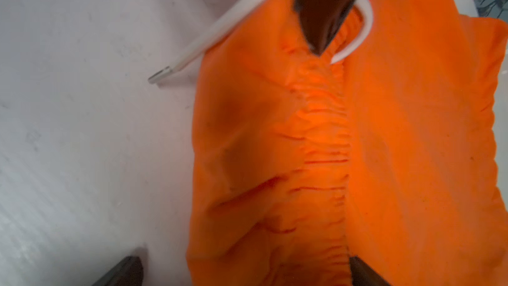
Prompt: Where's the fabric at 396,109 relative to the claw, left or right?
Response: Right

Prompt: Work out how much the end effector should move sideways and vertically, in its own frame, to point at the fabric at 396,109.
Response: Right: 13.9 cm; up: 3.2 cm

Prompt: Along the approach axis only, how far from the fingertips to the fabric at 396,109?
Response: Approximately 12.1 cm

